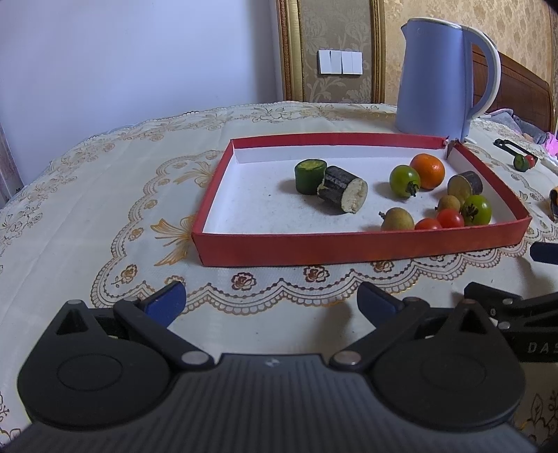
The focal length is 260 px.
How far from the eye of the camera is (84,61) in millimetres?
637

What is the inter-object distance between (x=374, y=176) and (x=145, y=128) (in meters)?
0.55

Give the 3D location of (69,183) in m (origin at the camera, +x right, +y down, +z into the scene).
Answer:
(-0.368, -0.068, 0.364)

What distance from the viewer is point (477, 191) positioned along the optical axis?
0.704 ft

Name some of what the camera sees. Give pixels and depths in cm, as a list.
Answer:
- red tray (349, 244): 17.3 cm
- blue kettle (439, 77): 31.8 cm

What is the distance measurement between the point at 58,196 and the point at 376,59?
1.05 metres

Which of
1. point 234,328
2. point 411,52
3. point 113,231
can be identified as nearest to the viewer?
point 234,328

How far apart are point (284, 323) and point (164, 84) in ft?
3.04

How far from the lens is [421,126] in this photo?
1.269 ft

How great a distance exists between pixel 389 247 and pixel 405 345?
125 mm

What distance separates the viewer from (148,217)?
255 mm

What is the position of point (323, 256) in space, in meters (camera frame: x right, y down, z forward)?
(0.037, 0.026, 0.183)

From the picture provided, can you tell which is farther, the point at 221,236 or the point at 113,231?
the point at 113,231

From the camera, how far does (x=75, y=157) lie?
1.566 ft

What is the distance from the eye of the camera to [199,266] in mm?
197

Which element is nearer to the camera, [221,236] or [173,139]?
[221,236]

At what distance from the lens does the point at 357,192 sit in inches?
8.85

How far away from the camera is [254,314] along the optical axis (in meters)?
0.16
